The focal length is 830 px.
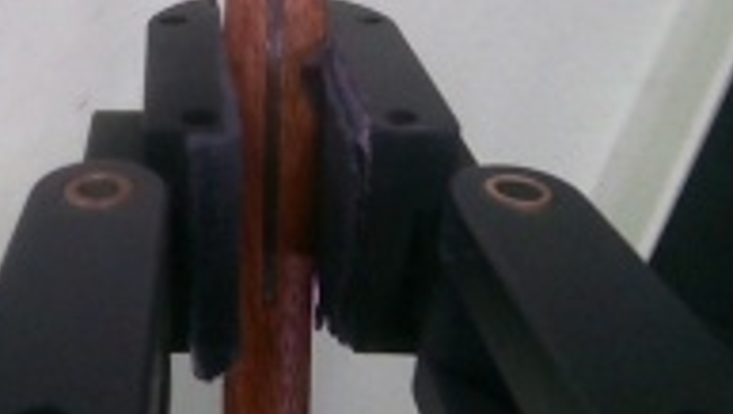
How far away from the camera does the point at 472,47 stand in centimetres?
17.7

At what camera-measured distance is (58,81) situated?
147 millimetres

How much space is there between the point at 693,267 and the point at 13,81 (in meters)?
0.155

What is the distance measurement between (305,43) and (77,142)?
71 millimetres

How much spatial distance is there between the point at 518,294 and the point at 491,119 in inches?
4.46

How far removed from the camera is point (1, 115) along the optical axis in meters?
0.143

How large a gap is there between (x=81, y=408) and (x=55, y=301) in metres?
0.011

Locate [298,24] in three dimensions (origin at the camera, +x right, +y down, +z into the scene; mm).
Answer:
(-8, -21, 94)

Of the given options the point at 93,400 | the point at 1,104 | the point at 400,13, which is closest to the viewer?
the point at 93,400

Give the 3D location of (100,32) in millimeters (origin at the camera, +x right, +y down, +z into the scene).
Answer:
(-51, -33, 150)

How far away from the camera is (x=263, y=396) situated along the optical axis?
0.306ft

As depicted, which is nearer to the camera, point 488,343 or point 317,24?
point 488,343

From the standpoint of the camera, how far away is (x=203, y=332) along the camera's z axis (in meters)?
0.085

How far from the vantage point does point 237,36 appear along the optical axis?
9.2 centimetres

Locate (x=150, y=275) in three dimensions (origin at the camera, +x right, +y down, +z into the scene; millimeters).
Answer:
(-17, 5, 63)

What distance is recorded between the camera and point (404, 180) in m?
0.082

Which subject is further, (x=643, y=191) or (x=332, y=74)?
(x=643, y=191)

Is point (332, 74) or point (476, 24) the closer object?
point (332, 74)

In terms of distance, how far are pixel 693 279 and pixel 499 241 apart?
0.145 metres

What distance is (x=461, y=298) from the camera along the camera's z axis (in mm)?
78

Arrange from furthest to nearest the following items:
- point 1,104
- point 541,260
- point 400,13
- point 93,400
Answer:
point 400,13 > point 1,104 > point 541,260 > point 93,400

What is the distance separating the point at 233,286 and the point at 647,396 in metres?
0.040

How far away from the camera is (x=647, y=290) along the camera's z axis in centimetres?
7.1
